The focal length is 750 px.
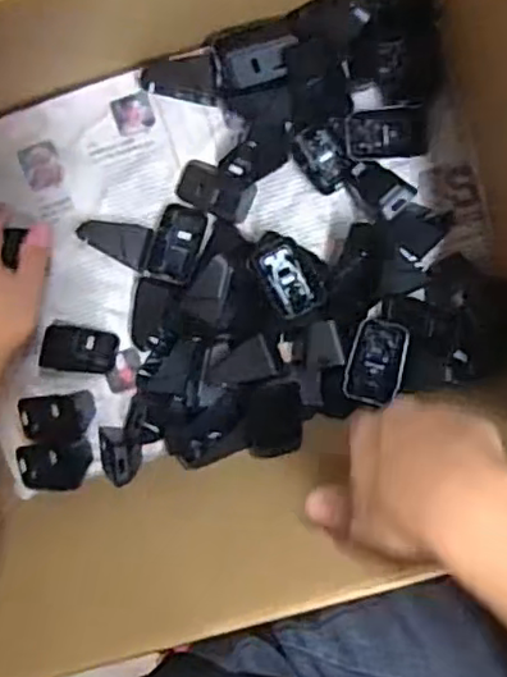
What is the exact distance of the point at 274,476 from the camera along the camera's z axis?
624mm

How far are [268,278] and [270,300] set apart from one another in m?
0.020

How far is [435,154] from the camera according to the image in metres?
0.634

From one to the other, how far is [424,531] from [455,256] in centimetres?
35.2

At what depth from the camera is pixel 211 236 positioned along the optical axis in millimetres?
695

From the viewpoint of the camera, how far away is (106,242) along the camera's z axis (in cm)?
68.0

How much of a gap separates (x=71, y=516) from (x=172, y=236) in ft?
0.879

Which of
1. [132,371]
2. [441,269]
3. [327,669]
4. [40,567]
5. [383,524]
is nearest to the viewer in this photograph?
[383,524]

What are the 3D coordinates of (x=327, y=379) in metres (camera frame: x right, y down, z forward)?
(0.065, 0.034, 0.662)

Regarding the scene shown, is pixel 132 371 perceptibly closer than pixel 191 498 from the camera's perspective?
No

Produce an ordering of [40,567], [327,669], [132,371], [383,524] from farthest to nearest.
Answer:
1. [132,371]
2. [40,567]
3. [327,669]
4. [383,524]

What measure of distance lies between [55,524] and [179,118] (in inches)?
14.79

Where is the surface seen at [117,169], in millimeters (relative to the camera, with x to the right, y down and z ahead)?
(-127, -160, 692)

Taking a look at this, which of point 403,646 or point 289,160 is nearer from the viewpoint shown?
point 403,646

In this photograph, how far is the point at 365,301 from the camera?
0.656 meters

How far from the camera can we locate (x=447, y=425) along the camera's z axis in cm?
41.0

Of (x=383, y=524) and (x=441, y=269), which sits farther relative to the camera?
(x=441, y=269)

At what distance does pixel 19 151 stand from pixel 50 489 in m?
0.321

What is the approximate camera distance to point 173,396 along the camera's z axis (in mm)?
710

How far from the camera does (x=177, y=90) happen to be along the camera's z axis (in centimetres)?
65.8

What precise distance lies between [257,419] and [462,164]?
29.2 cm

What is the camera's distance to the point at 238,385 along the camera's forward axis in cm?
69.2

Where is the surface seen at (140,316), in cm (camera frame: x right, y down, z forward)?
(-10.4, -2.3, 69.6)
